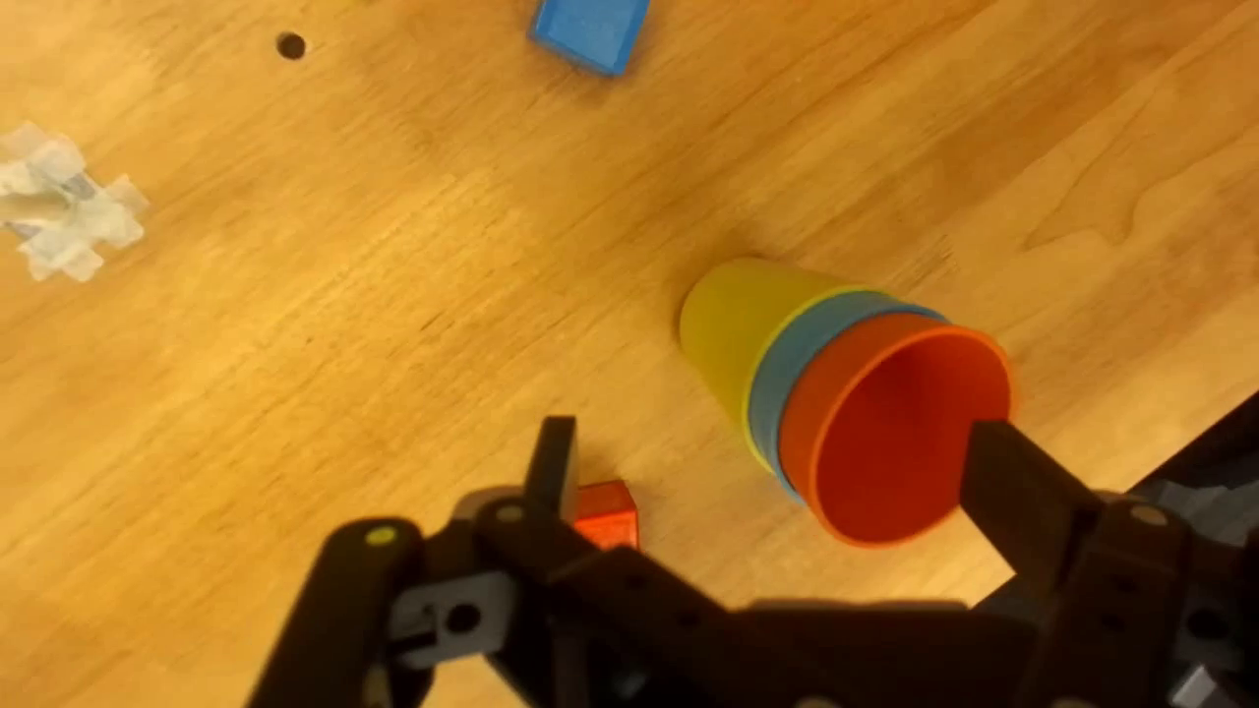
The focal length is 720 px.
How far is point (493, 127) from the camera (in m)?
0.281
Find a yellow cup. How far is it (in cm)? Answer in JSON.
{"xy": [743, 320], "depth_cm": 25.6}
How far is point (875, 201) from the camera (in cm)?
33.1
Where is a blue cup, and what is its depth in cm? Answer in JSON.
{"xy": [799, 356], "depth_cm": 22.2}
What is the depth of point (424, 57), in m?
0.267
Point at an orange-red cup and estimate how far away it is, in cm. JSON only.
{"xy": [899, 446], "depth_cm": 24.8}
